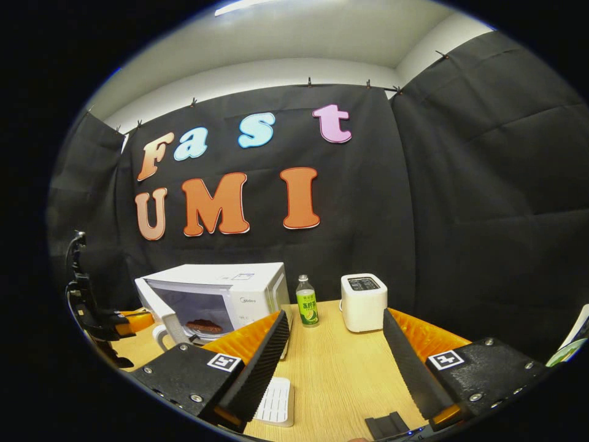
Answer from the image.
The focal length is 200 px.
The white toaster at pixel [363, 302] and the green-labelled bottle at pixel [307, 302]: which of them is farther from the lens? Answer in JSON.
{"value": "green-labelled bottle"}
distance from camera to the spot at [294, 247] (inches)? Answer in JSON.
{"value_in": 35}
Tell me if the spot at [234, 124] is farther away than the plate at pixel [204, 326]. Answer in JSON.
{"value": true}
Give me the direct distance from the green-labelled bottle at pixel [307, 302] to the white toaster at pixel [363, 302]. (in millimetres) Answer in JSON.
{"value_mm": 186}
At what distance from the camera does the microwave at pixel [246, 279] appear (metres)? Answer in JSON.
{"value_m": 0.48}
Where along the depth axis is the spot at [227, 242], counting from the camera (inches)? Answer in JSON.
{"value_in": 36}
